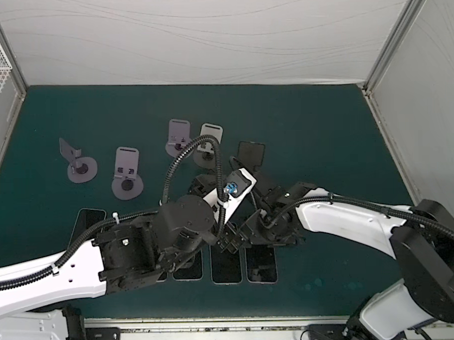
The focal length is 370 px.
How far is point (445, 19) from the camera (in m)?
0.934
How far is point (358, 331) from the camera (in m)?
0.668
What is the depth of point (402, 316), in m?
0.560
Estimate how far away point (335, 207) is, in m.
0.585
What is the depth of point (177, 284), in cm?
83.5
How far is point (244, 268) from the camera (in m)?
0.851
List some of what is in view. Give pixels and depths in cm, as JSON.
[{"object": "phone on far-left stand", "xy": [193, 272], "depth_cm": 84.2}, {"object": "teal phone on black stand", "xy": [224, 272], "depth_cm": 85.0}]
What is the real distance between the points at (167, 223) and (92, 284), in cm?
12.1
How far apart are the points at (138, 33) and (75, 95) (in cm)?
31.0
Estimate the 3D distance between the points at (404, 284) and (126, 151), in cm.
64.6
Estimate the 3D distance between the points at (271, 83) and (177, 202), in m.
0.896
